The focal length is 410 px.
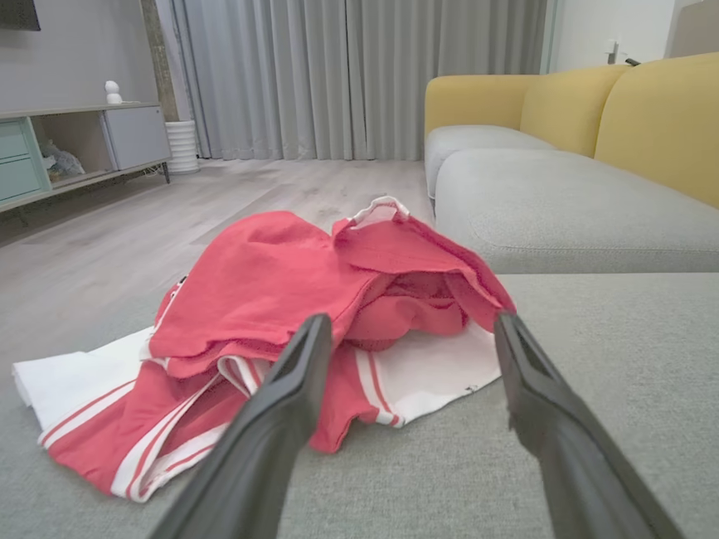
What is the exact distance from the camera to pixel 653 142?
1.094 m

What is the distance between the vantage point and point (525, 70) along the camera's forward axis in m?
3.293

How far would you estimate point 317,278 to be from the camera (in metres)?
0.250

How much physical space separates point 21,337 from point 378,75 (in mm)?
3120

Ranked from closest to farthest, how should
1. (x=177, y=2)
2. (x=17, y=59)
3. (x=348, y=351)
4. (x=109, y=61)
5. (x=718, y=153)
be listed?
(x=348, y=351) < (x=718, y=153) < (x=17, y=59) < (x=109, y=61) < (x=177, y=2)

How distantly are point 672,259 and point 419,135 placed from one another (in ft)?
10.548

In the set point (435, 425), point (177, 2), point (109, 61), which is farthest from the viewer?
point (177, 2)

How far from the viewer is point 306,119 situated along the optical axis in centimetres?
366.0

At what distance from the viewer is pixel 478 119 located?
2.738 metres

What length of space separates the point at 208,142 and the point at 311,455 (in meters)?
4.035

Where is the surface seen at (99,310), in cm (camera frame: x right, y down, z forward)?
(-74.4, 12.0, 124.3)

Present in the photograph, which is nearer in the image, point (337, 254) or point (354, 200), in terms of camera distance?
point (337, 254)

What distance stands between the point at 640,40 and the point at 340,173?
6.489ft

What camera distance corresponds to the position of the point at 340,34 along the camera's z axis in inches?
133.40

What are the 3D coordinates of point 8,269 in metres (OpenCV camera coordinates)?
(-1.248, 0.004, 1.563)

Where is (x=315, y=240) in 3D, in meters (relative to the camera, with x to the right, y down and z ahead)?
(-0.033, -0.022, 0.324)

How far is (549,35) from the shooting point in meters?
3.010

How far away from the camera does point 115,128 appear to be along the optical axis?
237.4 centimetres

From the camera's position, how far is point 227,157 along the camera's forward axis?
3862mm

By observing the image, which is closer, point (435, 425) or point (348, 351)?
point (435, 425)

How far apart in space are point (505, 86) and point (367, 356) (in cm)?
281.2

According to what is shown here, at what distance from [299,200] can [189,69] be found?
211.8 cm

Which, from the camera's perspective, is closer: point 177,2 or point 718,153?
point 718,153
